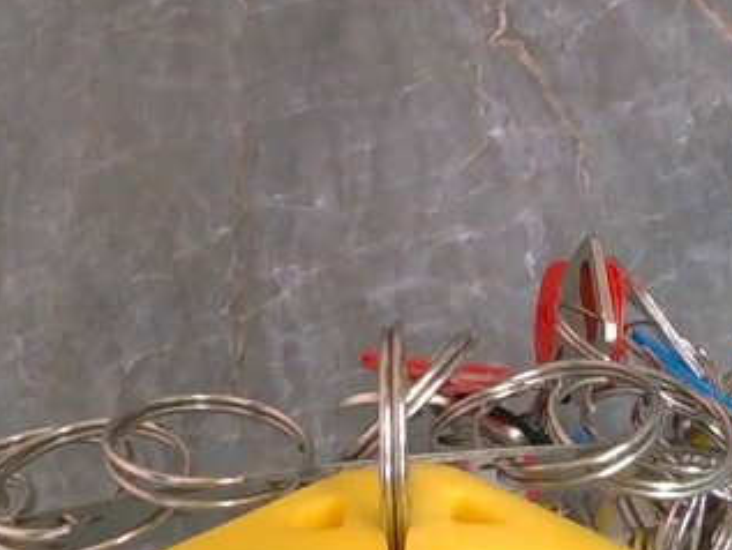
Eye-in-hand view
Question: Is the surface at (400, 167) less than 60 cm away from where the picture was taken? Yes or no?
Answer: yes

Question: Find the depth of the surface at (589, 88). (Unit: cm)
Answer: 28.1 cm

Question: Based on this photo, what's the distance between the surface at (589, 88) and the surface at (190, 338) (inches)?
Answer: 5.7 in

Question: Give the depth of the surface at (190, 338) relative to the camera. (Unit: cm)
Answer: 27.6 cm

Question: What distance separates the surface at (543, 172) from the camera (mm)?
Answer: 275 mm

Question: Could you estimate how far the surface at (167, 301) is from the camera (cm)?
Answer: 28.1 cm

